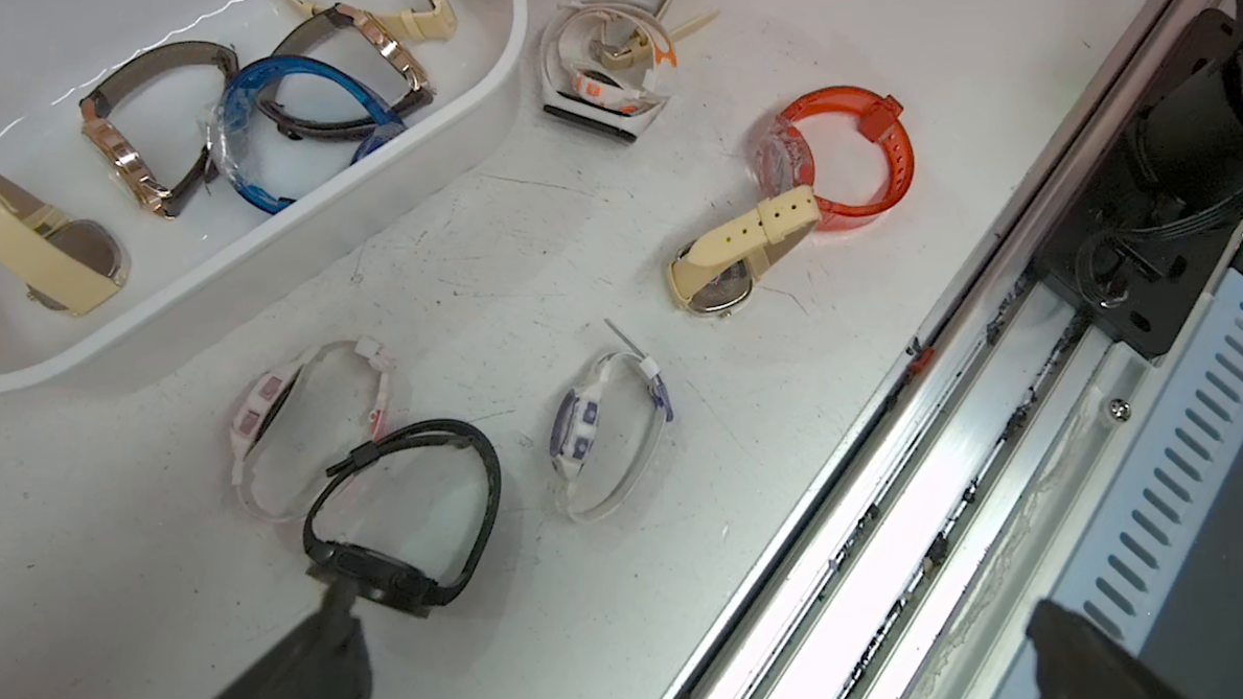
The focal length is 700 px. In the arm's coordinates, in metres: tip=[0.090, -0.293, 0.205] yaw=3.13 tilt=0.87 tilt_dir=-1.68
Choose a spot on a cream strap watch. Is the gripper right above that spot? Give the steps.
Cream strap watch: at (12, 237)
Where the gripper would land: (635, 596)
Gap right in the image: about -0.227 m
Gap up in the image: about 0.113 m
Image right, in the arm's axes = (cos(yaw), sin(yaw)) = (cos(3.13), sin(3.13)) = (-1.000, 0.012)
Image up, in the arm's axes = (-sin(yaw), cos(yaw)) = (-0.012, -1.000)
Move = gap right * image right + gap up * image up = -0.227 * (-1.000, 0.012) + 0.113 * (-0.012, -1.000) = (0.226, -0.116) m
Goal = tip + move = (0.090, -0.293) + (0.226, -0.116) = (0.316, -0.409) m
Distance to move = sqrt(0.226^2 + (-0.116)^2) = 0.254 m
Lined up (within 0.02 m)? 0.254 >= 0.02, so no
